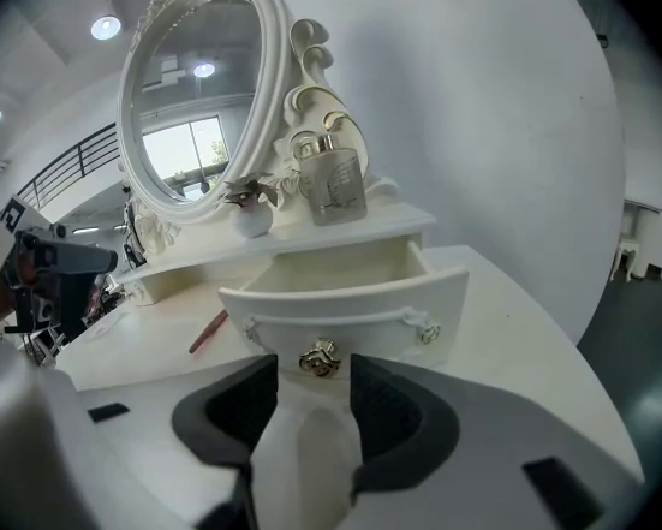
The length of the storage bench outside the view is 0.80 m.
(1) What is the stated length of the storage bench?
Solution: The stated length of the storage bench is 0.80 m.
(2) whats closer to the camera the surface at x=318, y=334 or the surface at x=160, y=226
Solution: surface at x=318, y=334
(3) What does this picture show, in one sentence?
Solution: The picture shows a gripper positioned in front of an open drawer on a white dressing table with an ornate mirror.
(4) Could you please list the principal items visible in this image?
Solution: The visible items include a mirror, a bottle, a small vase, an open drawer, a reddish stick-like object and a black-fingered gripper.
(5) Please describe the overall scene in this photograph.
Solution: A gripper with two black fingers faces a white dressing table whose small drawer is open. An ornate oval mirror stands on the table, with a bottle and a small white vase on the ledge above the drawer. A slender reddish stick-like object lies on the tabletop to the left, and a large interior space is visible behind.
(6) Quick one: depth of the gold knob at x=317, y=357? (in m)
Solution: 0.097
